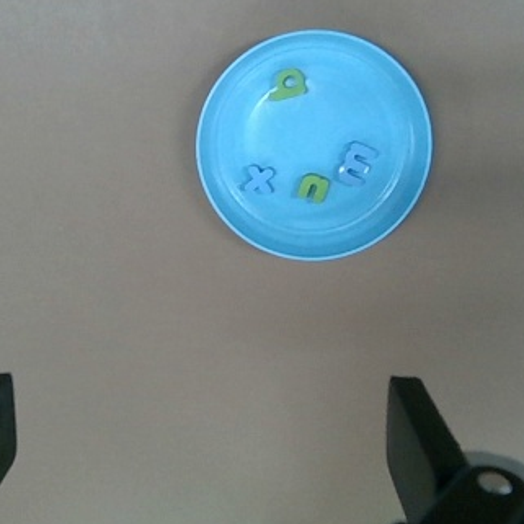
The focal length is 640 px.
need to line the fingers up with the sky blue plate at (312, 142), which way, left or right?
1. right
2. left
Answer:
1
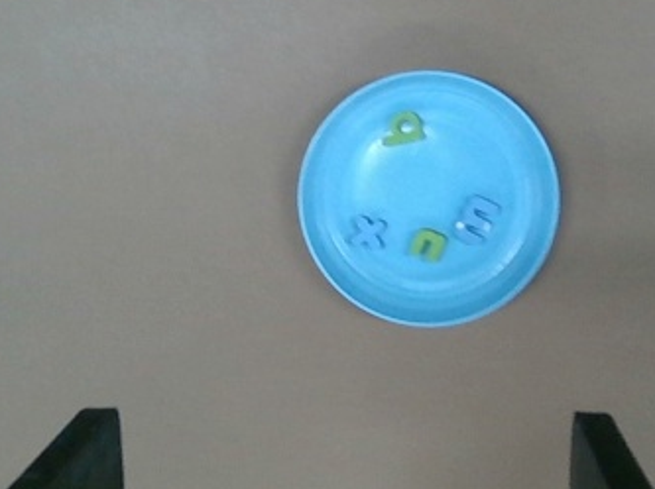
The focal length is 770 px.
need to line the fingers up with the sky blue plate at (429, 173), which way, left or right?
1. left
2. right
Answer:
2
